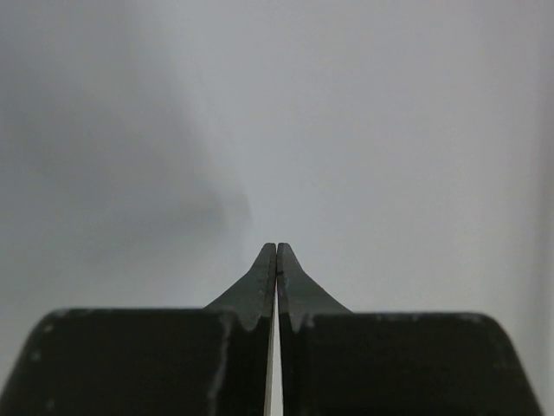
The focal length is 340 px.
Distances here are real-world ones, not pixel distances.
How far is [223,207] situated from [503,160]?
0.796 feet

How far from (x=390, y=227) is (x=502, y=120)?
0.456 ft

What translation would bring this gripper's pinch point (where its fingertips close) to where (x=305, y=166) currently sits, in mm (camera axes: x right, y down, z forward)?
(14, -41, 39)

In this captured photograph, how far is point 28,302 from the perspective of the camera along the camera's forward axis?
135 millimetres

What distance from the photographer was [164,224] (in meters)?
0.156

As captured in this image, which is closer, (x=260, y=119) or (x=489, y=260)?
(x=260, y=119)

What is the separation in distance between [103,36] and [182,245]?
9.4 cm

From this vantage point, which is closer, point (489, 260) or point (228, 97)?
point (228, 97)

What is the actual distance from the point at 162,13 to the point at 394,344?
0.523 ft

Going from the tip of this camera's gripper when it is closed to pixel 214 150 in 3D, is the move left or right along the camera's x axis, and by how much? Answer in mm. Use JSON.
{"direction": "left", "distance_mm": 31}

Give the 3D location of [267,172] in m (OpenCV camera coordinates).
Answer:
(-0.008, -0.019, 0.178)

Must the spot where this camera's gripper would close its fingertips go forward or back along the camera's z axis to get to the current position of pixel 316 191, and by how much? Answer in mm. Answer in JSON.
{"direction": "forward", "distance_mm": 45}

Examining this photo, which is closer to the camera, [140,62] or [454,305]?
[140,62]

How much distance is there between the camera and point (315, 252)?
0.659ft

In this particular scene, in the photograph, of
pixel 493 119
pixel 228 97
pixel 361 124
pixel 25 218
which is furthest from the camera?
pixel 493 119

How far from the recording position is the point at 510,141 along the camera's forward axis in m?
0.279

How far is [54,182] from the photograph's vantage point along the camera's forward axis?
133 millimetres

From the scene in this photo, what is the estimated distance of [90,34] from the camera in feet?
0.432

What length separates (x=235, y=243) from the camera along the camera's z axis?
17.5 cm

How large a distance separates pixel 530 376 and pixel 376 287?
271mm

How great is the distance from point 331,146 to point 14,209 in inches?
6.02

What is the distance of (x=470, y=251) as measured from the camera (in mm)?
275

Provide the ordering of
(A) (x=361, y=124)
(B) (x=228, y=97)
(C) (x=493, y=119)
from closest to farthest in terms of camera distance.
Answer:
(B) (x=228, y=97) → (A) (x=361, y=124) → (C) (x=493, y=119)

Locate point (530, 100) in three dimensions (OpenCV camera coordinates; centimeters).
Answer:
(21.0, -9.1, 28.4)

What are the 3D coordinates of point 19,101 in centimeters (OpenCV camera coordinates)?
(-9.9, -4.0, 12.4)

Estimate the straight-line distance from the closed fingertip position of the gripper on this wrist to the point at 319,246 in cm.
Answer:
5.8

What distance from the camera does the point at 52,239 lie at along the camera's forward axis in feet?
0.445
